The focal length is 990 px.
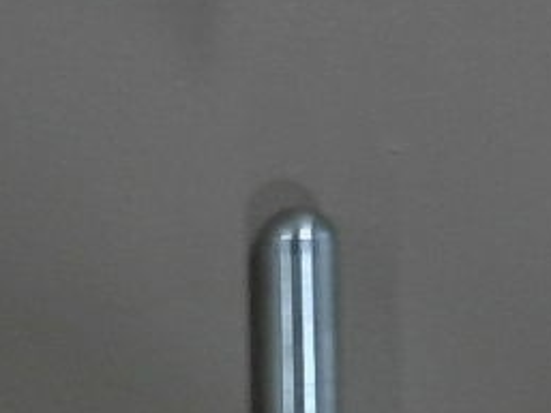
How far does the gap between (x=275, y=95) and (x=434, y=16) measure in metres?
0.06

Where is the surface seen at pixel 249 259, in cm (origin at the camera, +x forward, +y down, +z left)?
(32.5, 1.7, 0.8)

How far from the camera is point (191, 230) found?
1.049 ft

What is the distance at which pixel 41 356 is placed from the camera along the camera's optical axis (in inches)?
12.58

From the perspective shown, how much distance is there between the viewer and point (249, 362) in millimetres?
332

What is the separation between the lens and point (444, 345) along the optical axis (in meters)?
0.34

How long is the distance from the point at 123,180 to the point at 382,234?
0.09 meters

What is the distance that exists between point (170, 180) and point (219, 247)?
27 millimetres

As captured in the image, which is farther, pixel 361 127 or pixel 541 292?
pixel 541 292

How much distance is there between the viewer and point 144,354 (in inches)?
12.79

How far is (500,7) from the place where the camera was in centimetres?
32.3

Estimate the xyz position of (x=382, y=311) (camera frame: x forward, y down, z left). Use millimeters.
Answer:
(335, 35, -36)

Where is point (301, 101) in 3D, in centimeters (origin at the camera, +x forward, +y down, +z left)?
(31.8, -3.4, -0.8)

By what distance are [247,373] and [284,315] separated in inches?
1.22

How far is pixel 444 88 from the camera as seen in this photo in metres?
0.33

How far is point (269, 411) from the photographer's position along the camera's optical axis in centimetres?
32.0

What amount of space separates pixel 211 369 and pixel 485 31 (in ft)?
0.47

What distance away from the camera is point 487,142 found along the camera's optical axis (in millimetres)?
331

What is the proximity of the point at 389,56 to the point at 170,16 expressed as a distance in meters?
0.07
